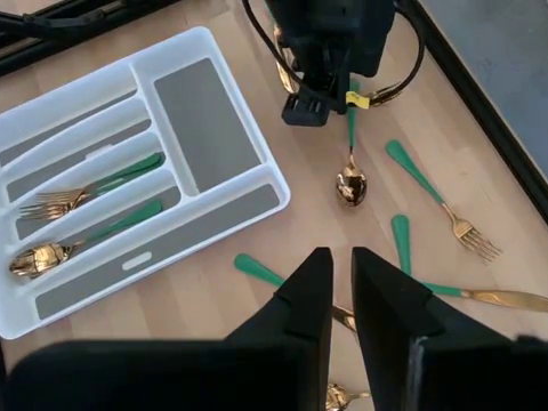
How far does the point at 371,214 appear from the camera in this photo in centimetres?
48.8

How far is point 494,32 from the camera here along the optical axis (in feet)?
4.830

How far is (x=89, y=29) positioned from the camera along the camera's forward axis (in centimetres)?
62.4

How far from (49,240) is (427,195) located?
1.687 feet

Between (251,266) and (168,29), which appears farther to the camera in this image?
(168,29)

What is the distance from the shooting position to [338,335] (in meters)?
0.454

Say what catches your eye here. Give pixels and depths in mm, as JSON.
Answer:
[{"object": "spoon", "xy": [351, 182], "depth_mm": 499}, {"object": "knife", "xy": [505, 299], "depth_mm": 431}, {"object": "fork", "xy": [453, 217], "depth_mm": 467}, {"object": "white organizer tray", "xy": [198, 123], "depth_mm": 560}]

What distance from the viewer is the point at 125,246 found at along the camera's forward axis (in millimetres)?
507

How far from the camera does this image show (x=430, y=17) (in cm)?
54.0

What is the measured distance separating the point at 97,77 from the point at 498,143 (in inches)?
22.43

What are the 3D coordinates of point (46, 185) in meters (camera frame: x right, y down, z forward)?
(-0.309, -0.027, 0.536)

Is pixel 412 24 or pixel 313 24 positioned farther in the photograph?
pixel 412 24

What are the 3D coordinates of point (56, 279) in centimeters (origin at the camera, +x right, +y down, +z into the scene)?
(-28.3, 9.7, 51.3)

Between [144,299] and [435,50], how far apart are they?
0.540m

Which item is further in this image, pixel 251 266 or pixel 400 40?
pixel 400 40

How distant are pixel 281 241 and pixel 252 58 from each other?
0.961 ft

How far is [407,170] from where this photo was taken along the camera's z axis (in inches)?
19.55

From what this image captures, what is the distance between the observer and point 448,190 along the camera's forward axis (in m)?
0.481
